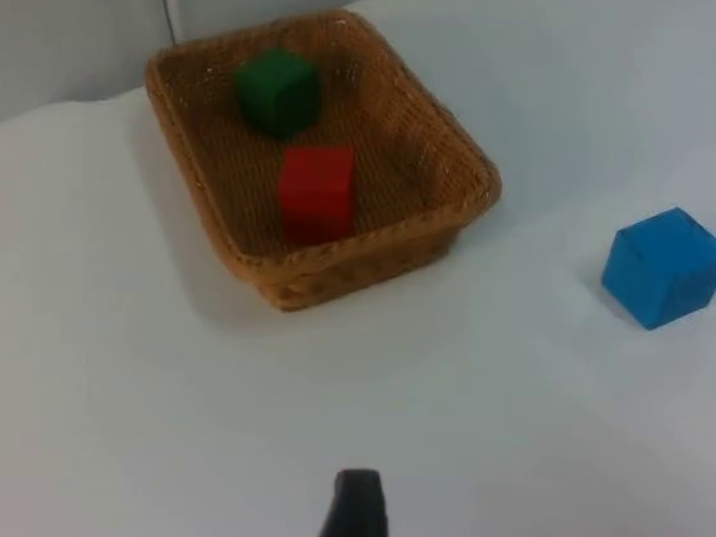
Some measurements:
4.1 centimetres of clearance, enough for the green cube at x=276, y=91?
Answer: No.
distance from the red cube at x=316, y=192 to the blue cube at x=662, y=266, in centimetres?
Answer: Close to 22.1 centimetres.
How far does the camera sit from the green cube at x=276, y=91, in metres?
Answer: Maybe 0.616 metres.
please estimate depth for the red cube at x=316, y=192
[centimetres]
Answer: Its depth is about 52.7 centimetres.
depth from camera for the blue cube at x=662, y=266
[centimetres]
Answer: Close to 48.0 centimetres.
